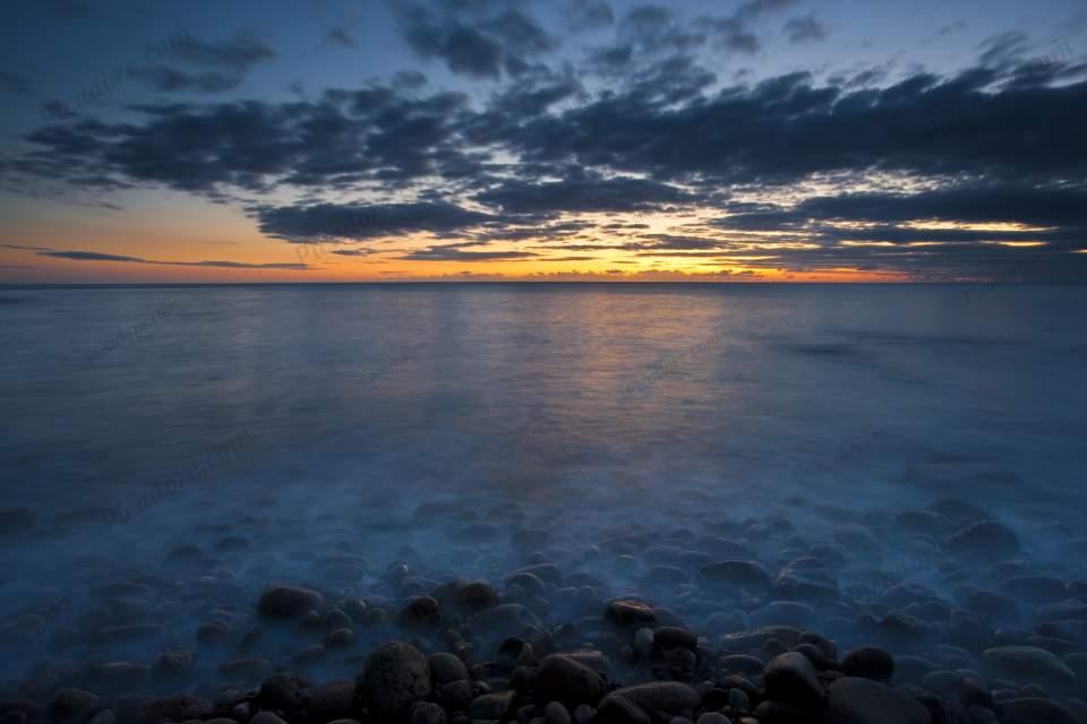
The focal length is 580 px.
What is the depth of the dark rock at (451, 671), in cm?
344.7
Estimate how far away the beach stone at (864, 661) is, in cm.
355.1
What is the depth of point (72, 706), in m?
3.279
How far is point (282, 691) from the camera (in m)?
3.293
